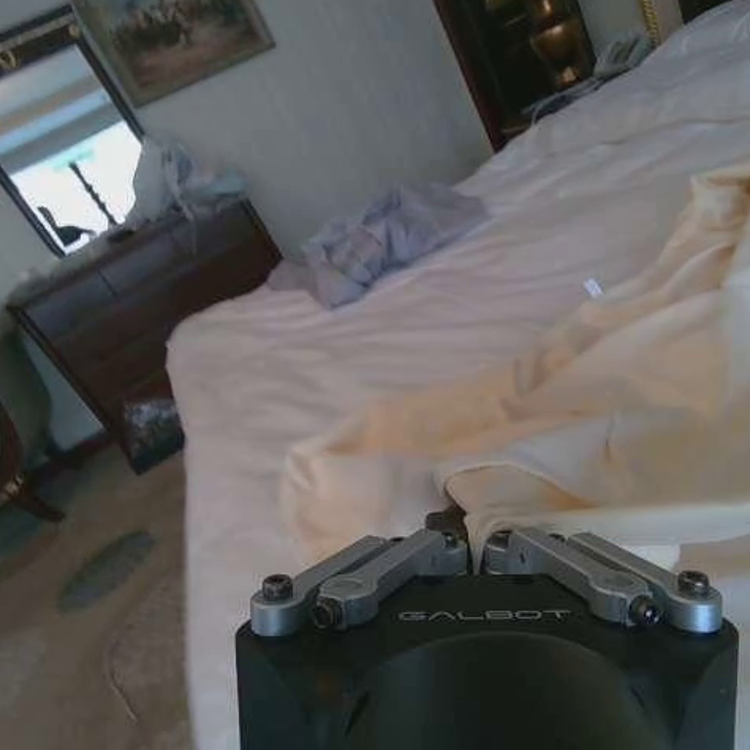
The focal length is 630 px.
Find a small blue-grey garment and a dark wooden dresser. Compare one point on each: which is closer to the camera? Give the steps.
Small blue-grey garment: pixel (413, 220), depth ~ 125.3 cm
Dark wooden dresser: pixel (103, 318), depth ~ 283.6 cm
Depths: 125.3 < 283.6
Closer: small blue-grey garment
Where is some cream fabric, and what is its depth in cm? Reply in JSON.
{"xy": [739, 393], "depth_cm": 42.6}
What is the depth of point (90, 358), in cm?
285.1
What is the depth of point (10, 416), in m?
2.567
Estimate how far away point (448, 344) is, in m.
0.760
